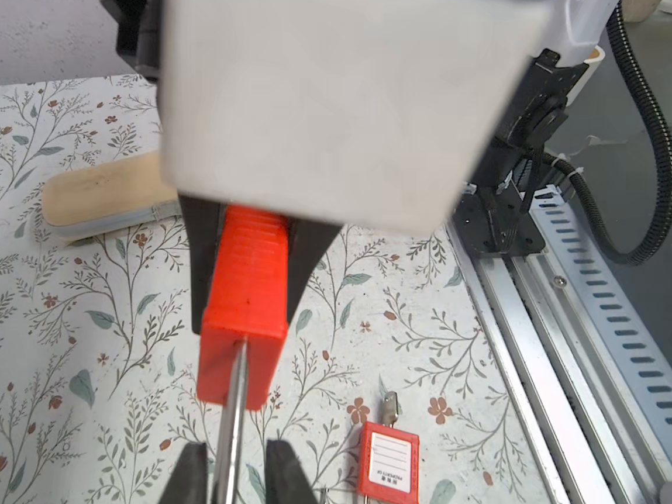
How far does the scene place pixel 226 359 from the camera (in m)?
0.097

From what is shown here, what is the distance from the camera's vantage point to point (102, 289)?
0.353 m

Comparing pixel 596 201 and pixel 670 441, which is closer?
pixel 670 441

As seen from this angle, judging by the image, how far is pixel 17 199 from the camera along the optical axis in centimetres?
39.5

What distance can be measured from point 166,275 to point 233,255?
0.301m

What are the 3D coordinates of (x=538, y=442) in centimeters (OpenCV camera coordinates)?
(14.3, 13.3, 34.7)

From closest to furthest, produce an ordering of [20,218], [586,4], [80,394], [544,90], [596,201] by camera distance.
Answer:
1. [80,394]
2. [586,4]
3. [544,90]
4. [20,218]
5. [596,201]

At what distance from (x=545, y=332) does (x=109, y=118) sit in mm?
545

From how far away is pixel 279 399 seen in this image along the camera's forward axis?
329 mm

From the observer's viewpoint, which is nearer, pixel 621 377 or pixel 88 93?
pixel 621 377

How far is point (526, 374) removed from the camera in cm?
37.7

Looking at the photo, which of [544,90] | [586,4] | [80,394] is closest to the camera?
[80,394]

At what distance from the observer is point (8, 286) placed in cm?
33.8

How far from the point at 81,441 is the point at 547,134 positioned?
17.83 inches

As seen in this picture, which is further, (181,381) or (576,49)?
(576,49)

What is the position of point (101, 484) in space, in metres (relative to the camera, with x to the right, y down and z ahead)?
(-0.178, 0.168, 0.272)

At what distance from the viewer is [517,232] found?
1.442 ft

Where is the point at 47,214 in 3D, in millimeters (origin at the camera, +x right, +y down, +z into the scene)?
(-294, -35, 344)

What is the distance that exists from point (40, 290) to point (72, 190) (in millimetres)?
103

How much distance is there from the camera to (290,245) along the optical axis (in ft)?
0.392

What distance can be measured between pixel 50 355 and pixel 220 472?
1.105ft

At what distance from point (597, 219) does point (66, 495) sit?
52.3 centimetres

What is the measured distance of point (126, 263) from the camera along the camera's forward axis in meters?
0.372
